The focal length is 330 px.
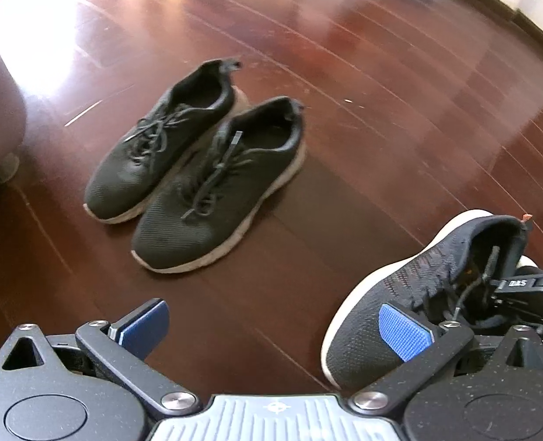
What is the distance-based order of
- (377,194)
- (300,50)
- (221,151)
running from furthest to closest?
1. (300,50)
2. (377,194)
3. (221,151)

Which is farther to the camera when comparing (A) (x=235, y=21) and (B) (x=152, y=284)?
(A) (x=235, y=21)

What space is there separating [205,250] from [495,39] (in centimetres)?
124.2

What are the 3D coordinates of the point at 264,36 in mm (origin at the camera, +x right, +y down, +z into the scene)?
(-17, -387, 613)

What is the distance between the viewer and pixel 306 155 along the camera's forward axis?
492 millimetres

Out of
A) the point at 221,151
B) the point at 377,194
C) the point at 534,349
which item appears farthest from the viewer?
the point at 377,194

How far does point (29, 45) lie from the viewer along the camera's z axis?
572 millimetres

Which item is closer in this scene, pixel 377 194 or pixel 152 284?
pixel 152 284

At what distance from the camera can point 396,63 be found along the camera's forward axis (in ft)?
2.097

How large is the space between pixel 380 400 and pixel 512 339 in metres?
0.050

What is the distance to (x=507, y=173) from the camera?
0.558 metres

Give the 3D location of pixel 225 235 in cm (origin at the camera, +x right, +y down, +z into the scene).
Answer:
(-5.5, 1.7, 39.1)

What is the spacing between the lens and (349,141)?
0.515 m

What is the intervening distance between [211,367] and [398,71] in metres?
0.670

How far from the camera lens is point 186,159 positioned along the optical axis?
1.355 feet

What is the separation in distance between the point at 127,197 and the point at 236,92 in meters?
0.235

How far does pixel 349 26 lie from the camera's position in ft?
2.231

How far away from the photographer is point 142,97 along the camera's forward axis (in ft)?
1.679

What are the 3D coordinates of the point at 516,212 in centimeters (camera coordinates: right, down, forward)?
(48.6, -2.1, 51.9)

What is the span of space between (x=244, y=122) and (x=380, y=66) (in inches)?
15.79

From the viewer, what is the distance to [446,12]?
2.828 feet

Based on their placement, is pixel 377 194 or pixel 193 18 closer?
pixel 377 194

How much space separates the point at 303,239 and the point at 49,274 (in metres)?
0.362
